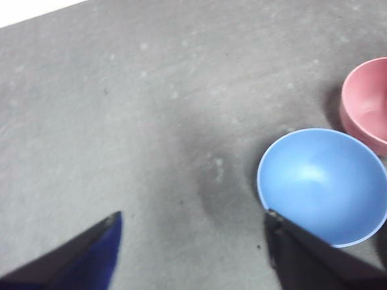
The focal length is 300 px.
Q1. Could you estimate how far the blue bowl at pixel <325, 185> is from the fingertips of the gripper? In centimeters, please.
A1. ~33.7 cm

